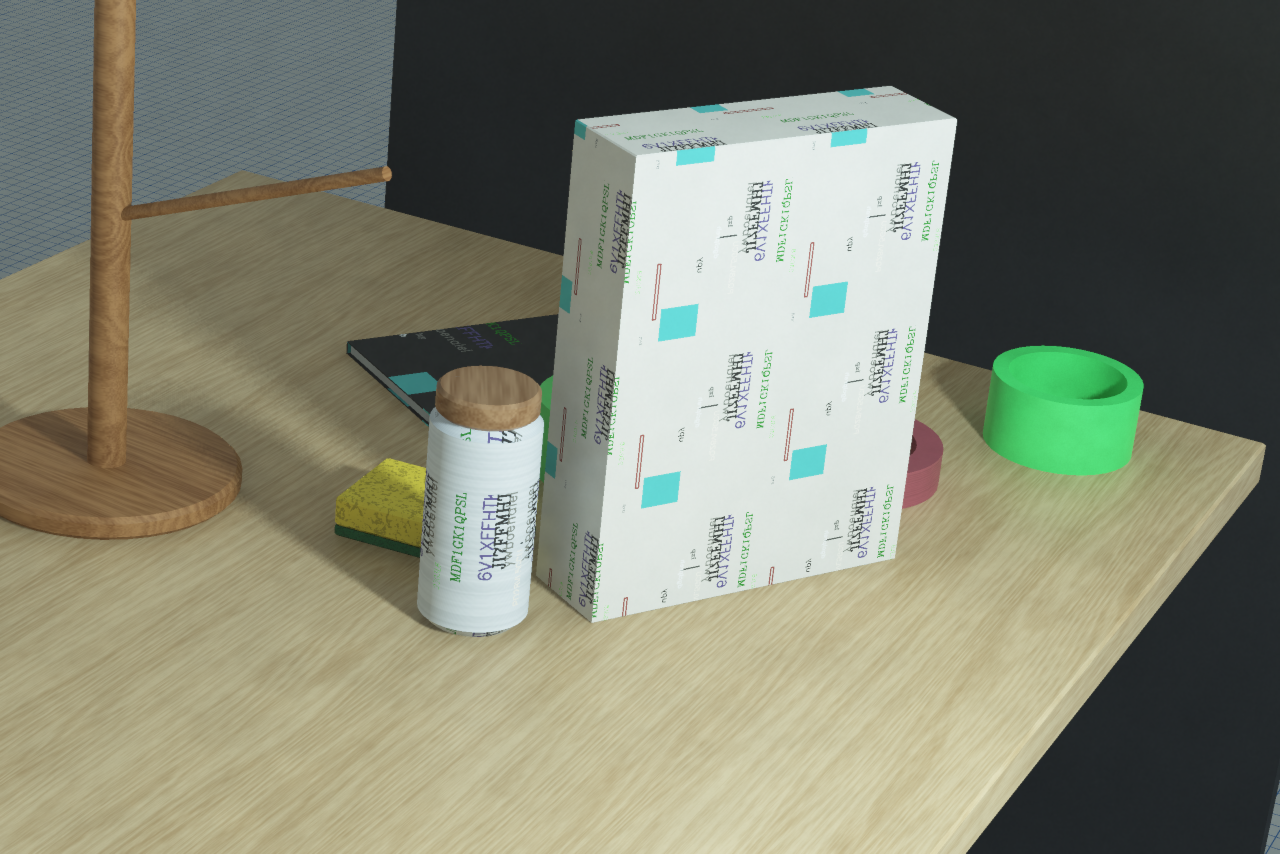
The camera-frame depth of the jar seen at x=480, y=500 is 5.0 feet.
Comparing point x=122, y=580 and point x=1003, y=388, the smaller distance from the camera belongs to point x=122, y=580.
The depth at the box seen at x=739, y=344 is 5.2 feet.
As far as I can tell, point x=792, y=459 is 5.4 feet from the camera.
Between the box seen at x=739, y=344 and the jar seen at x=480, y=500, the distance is 0.5 feet.
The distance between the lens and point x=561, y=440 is 5.2 feet.
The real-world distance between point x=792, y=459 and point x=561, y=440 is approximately 0.4 feet.
